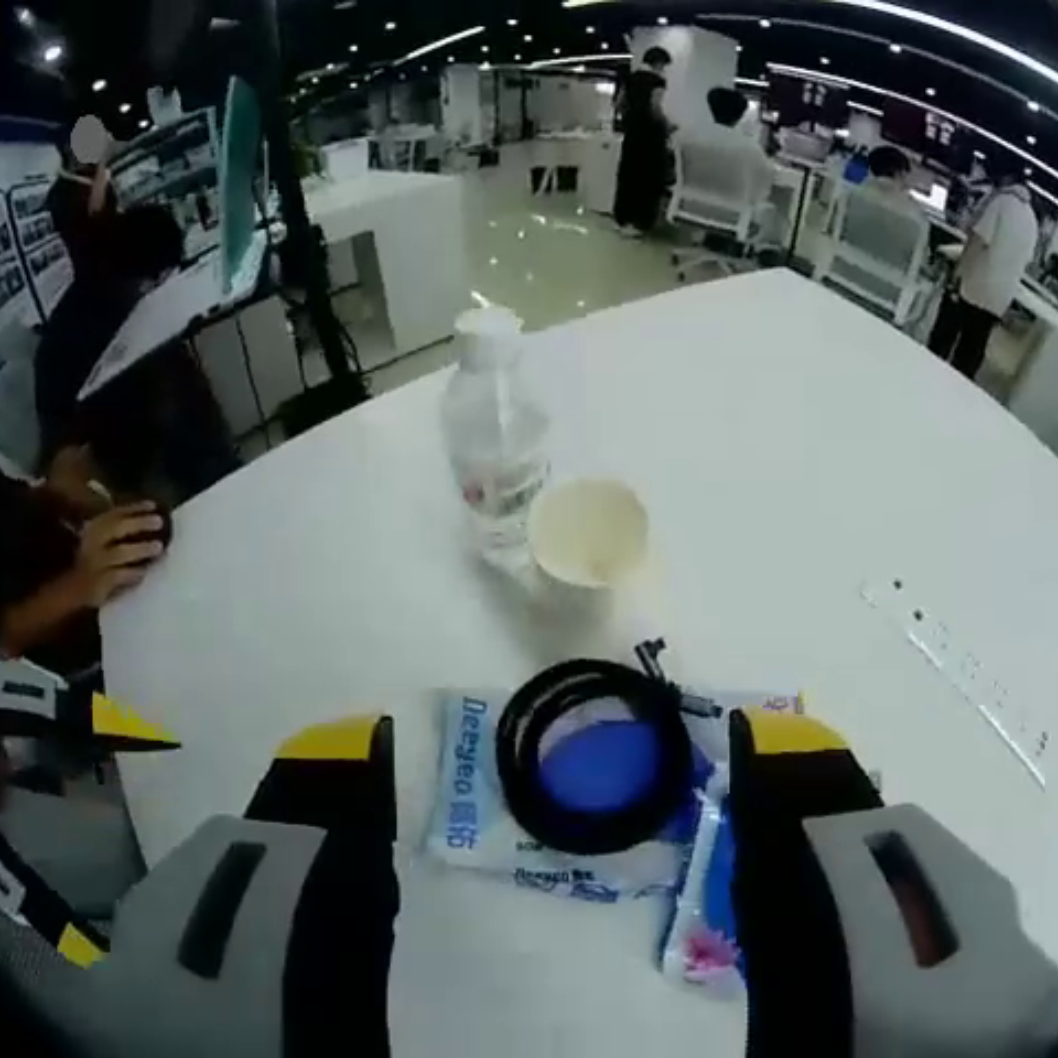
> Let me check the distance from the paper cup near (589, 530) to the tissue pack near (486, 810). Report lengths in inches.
They're about 6.4 inches apart.
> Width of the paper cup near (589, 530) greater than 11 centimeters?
No
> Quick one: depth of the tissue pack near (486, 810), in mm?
Roughly 214 millimeters from the viewpoint.
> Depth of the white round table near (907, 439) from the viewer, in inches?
About 16.7 inches.
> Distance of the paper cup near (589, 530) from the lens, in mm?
The paper cup near (589, 530) sits about 244 millimeters away.
